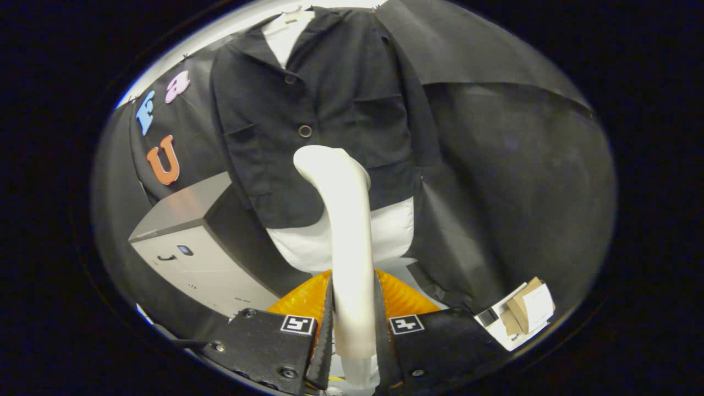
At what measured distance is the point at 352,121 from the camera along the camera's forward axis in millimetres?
272

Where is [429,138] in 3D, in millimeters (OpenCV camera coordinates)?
(154, -153, 334)

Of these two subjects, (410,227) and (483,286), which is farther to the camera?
(483,286)

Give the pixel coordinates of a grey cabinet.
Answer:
[192, 241]

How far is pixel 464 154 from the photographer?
0.520 meters

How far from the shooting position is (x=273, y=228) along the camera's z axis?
0.333 meters

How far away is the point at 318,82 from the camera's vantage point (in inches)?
9.19

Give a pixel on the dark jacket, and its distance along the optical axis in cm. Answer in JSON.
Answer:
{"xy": [330, 110], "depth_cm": 26.0}

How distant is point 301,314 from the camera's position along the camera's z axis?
7.4cm

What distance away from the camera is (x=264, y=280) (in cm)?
34.6

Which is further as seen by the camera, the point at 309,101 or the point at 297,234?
the point at 297,234

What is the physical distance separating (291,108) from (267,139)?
2.99 inches

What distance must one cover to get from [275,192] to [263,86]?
0.236 metres

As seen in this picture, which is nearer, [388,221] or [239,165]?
[239,165]

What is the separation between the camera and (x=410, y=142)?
309 mm

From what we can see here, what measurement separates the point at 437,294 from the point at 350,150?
43.33 inches

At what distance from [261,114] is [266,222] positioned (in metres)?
0.243

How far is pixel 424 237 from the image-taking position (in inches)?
41.16

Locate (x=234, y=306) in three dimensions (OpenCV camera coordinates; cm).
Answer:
(-43.3, 42.4, 39.3)
